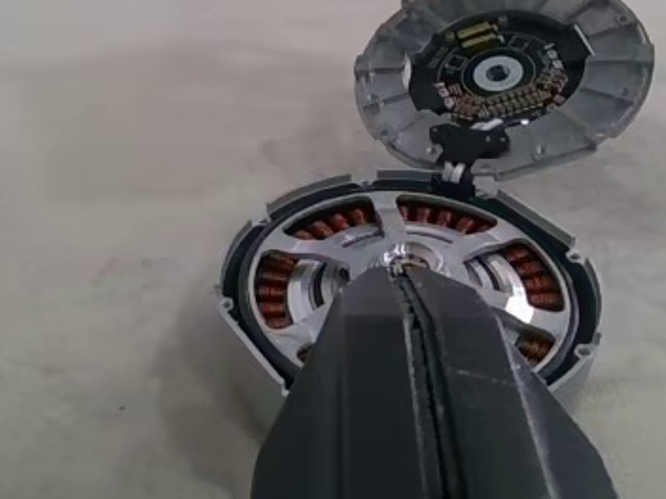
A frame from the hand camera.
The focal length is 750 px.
Operator: i need the depth for the spoked rotor located at <523, 297>
Answer in a sentence. (Use "absent" if it's out of view.)
Robot: In camera coordinates, the spoked rotor located at <523, 297> has a depth of 18.2 centimeters.
Operator: what depth is point <515, 273> at
Answer in a sentence.
Robot: The distance between the camera and point <515, 273> comes out to 19.1 centimeters.
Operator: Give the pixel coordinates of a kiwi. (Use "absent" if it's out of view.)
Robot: absent
